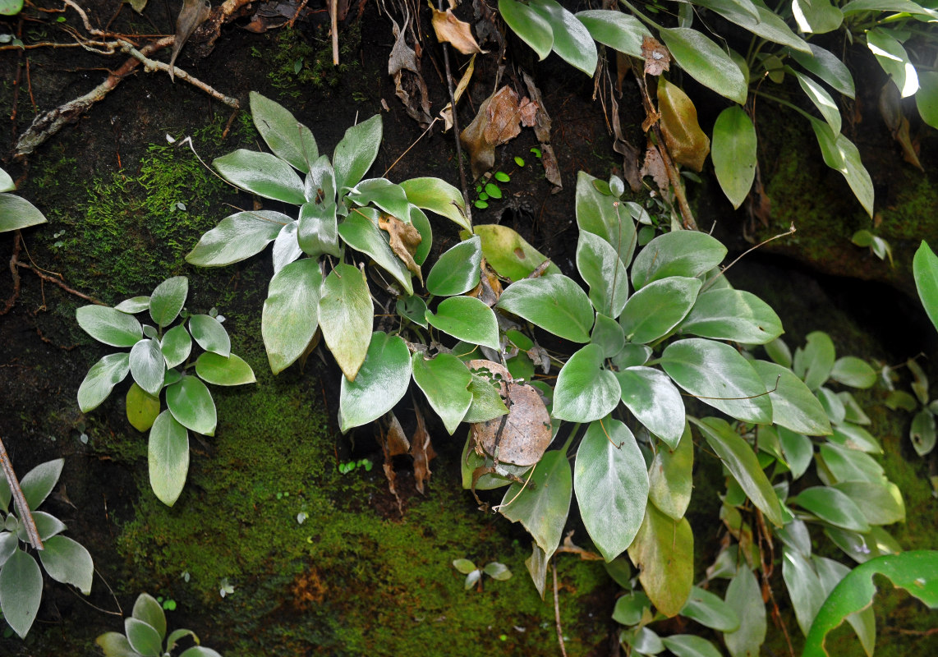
**What's the minimum gripper opening that fits around the rosette of leaves at x=163, y=374? Give it in centimeters. Reply in plain English.**
Approximately 11.2 centimetres.

**How long does the green leaf at x=611, y=485 measure from end to end? Give it in centimeters. Reply in plain English.**
I'd put the green leaf at x=611, y=485 at 8.7 centimetres.

**What's the depth to the brown dead leaf at x=402, y=241? Give it in centimeters. Reply in plain English.**
Estimated at 40.8 centimetres.

**Now find how far the green leaf at x=611, y=485 is from the rosette of leaves at x=163, y=374. Give it in centimeters. Reply in plain English.**
Best guess: 29.3 centimetres.

